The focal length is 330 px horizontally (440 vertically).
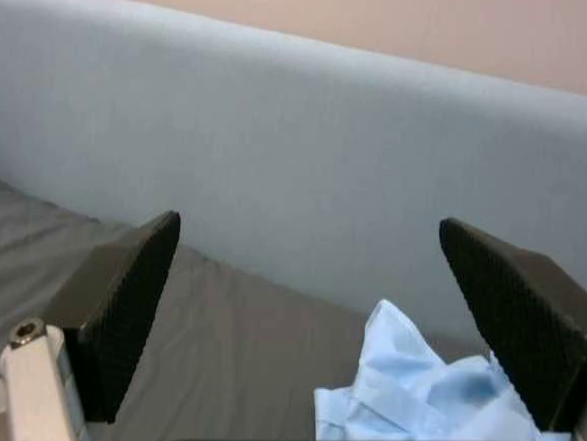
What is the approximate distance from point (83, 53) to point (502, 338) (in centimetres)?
73.8

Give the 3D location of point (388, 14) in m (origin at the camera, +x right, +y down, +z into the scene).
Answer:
(0.157, -0.255, 0.559)

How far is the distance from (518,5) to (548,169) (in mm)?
197

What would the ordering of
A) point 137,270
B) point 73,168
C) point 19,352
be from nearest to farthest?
1. point 19,352
2. point 137,270
3. point 73,168

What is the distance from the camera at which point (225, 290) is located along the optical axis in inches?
22.62

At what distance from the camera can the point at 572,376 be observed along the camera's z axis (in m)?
0.072

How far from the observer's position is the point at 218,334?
0.500 metres

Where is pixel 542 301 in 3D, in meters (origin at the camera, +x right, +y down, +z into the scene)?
(0.058, 0.014, 0.079)

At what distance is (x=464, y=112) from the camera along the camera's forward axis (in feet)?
1.540

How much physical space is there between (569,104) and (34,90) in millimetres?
928

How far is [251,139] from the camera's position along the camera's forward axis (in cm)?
57.1

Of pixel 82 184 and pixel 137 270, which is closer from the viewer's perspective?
pixel 137 270

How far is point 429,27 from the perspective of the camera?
54.9 centimetres

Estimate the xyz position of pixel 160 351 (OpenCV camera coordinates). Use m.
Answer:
(-0.189, 0.139, 0.460)

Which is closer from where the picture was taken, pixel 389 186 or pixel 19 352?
pixel 19 352

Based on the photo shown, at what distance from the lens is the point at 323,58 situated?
508mm

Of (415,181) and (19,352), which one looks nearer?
(19,352)

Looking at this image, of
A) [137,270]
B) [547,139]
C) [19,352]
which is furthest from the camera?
[547,139]

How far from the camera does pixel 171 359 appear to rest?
0.455 metres

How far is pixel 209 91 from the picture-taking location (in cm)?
56.8

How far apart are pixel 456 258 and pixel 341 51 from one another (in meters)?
0.440

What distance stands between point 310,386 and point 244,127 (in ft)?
1.081

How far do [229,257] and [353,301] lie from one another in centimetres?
24.7
